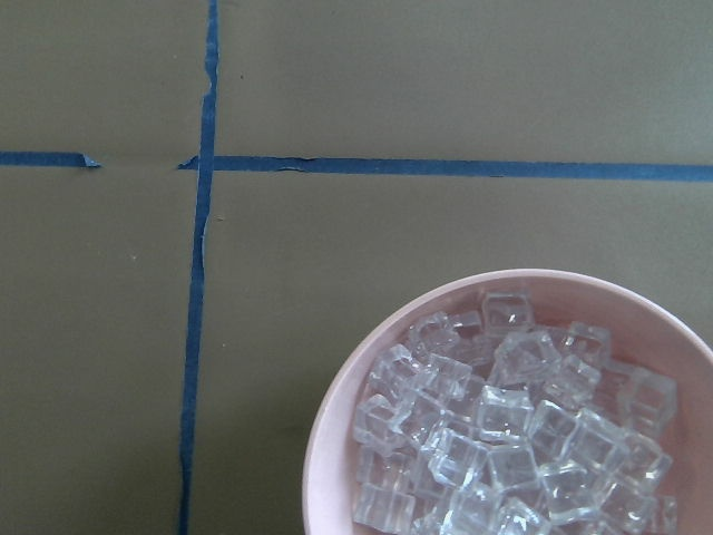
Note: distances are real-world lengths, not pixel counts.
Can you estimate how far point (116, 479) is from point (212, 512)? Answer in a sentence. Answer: The segment joining point (212, 512) and point (116, 479) has a length of 2.7 in.
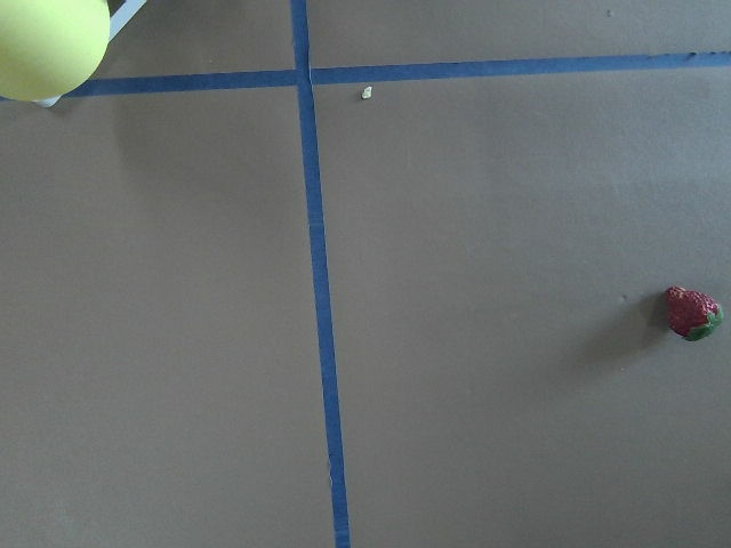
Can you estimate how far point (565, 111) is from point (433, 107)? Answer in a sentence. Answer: The segment joining point (433, 107) and point (565, 111) has a length of 3.5 in.
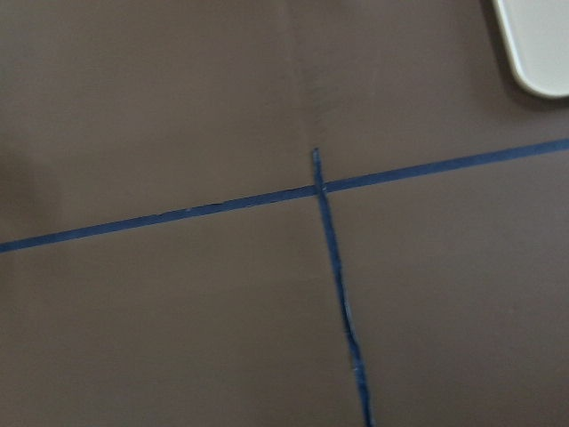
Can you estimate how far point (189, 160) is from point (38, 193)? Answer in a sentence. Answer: The segment joining point (38, 193) and point (189, 160) has a length of 6.8 in.
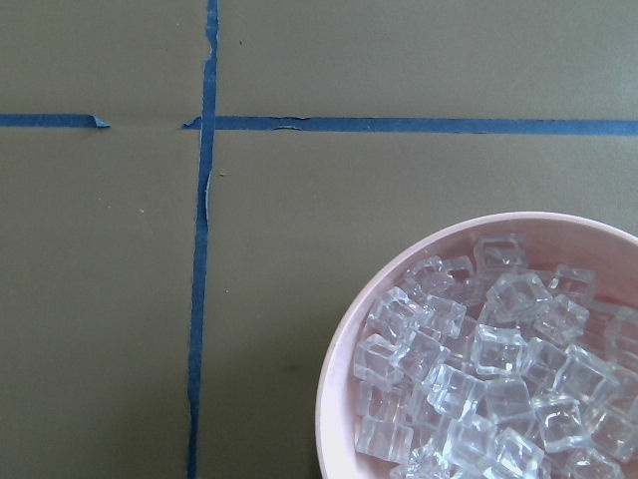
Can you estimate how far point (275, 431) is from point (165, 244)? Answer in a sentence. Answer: The segment joining point (165, 244) and point (275, 431) has a length of 6.1 in.
